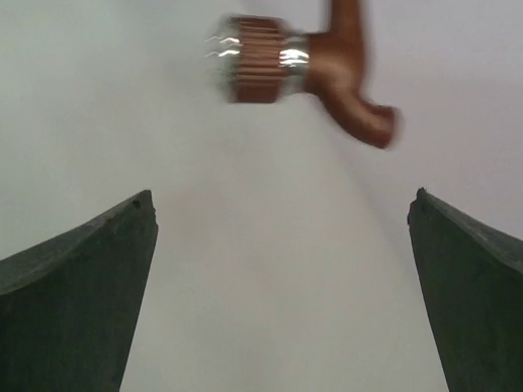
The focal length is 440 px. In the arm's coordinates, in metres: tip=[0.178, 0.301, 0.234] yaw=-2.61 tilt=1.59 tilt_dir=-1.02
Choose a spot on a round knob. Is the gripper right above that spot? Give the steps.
Round knob: at (258, 59)
Where the gripper would land: (3, 338)
Error right in the picture ~ -0.018 m, ignoring height (the point only appears right of the landing spot because of the viewpoint)
Error up in the picture ~ 0.056 m
Picture right, in the arm's axes = (cos(yaw), sin(yaw)) = (cos(-2.61), sin(-2.61)) = (-0.862, -0.507)
Picture up, in the arm's axes = (-sin(yaw), cos(yaw)) = (0.507, -0.862)
Move = error right * picture right + error up * picture up = -0.018 * (-0.862, -0.507) + 0.056 * (0.507, -0.862) = (0.044, -0.039) m
Target = tip + move = (0.178, 0.301) + (0.044, -0.039) = (0.222, 0.262) m
Length of the move = sqrt(0.044**2 + (-0.039)**2) = 0.059 m
Lined up (within 0.02 m)? 0.059 >= 0.02, so no
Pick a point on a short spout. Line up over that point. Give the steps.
Short spout: at (373, 122)
Where the gripper would land: (3, 338)
Error right in the picture ~ 0.032 m
Error up in the picture ~ 0.044 m
Picture right, in the arm's axes = (cos(yaw), sin(yaw)) = (cos(-2.61), sin(-2.61)) = (-0.862, -0.507)
Picture up, in the arm's axes = (-sin(yaw), cos(yaw)) = (0.507, -0.862)
Move = error right * picture right + error up * picture up = 0.032 * (-0.862, -0.507) + 0.044 * (0.507, -0.862) = (-0.005, -0.054) m
Target = tip + move = (0.178, 0.301) + (-0.005, -0.054) = (0.173, 0.247) m
Length of the move = sqrt((-0.005)**2 + (-0.054)**2) = 0.054 m
Lined up to begin with (within 0.02 m)? 0.054 >= 0.02, so no
